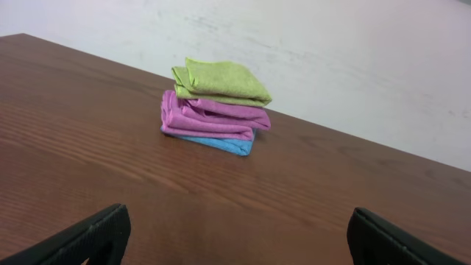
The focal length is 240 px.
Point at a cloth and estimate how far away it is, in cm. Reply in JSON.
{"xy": [221, 82], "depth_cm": 38.7}
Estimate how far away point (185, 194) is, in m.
0.307
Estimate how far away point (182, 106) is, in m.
0.376
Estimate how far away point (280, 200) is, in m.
0.350
